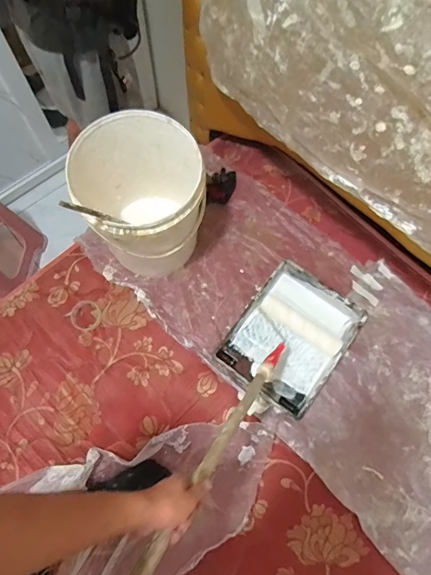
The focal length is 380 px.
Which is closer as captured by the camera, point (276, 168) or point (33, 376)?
point (33, 376)

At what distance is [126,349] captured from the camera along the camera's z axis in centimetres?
107.0

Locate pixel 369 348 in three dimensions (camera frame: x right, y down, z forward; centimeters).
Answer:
(42.6, 17.0, 106.2)

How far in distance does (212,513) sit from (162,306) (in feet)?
1.748

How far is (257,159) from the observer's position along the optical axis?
1262 mm

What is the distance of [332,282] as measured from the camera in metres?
1.125

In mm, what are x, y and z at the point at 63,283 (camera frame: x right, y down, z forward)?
(-441, -12, 1116)

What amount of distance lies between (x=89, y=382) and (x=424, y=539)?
2.987 ft

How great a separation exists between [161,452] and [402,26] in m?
1.024

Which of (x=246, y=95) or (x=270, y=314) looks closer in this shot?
(x=246, y=95)

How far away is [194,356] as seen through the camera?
41.80 inches

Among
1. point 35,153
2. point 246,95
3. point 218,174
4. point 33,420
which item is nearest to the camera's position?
point 246,95

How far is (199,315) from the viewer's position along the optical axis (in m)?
1.093

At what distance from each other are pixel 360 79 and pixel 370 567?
103.7 centimetres

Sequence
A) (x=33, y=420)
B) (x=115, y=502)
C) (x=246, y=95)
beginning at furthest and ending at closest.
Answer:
1. (x=33, y=420)
2. (x=246, y=95)
3. (x=115, y=502)

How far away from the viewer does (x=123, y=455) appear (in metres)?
1.020

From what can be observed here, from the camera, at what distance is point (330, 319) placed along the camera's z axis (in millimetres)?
1074

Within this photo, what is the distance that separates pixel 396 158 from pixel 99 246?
80.8 cm

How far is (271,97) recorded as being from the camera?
790 millimetres

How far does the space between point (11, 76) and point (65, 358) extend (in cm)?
99.3

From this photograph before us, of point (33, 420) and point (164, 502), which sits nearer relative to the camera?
point (164, 502)

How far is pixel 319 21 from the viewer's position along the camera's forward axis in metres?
0.659

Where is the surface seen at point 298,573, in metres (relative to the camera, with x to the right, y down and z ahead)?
(0.192, 0.658, 0.885)
